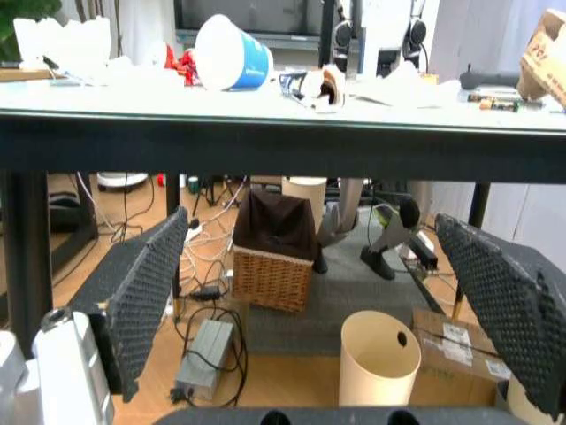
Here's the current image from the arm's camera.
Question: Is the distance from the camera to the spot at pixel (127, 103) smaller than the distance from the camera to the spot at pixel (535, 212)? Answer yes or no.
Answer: yes

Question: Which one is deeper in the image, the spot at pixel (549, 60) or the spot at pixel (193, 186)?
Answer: the spot at pixel (193, 186)

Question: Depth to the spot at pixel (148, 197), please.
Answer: roughly 7.8 ft

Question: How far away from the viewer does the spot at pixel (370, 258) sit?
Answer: roughly 4.7 ft

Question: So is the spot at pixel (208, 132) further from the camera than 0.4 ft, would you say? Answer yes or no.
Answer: yes

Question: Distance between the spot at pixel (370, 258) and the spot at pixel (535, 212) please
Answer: roughly 2.8 ft

